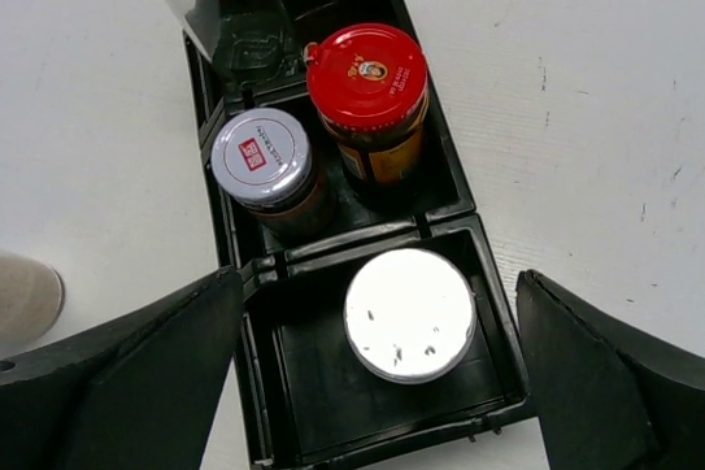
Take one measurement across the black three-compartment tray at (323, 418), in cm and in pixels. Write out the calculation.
Real size ≈ 16.7 cm
Edge pixels: (234, 265), (482, 226)
Apparent size = √((482 − 234)² + (265 − 226)²) = 251 px
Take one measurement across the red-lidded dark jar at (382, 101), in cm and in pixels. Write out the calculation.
Real size ≈ 6.1 cm
Edge pixels: (326, 127), (427, 81)
Apparent size = √((427 − 326)² + (127 − 81)²) = 111 px
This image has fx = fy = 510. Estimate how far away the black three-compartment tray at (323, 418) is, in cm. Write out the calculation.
Distance from the camera = focal length × real size ÷ apparent size = 510 × 16.7 ÷ 251 = 33.9 cm
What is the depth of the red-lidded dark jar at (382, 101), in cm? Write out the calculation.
Distance from the camera = focal length × real size ÷ apparent size = 510 × 6.1 ÷ 111 = 28.0 cm
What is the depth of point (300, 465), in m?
0.28
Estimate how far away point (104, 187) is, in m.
0.42
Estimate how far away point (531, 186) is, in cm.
39.5
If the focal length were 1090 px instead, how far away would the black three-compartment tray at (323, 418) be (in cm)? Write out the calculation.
Distance from the camera = focal length × real size ÷ apparent size = 1090 × 16.7 ÷ 251 = 72.5 cm
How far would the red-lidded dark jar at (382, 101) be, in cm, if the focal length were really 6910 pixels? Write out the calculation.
Distance from the camera = focal length × real size ÷ apparent size = 6910 × 6.1 ÷ 111 = 379.7 cm
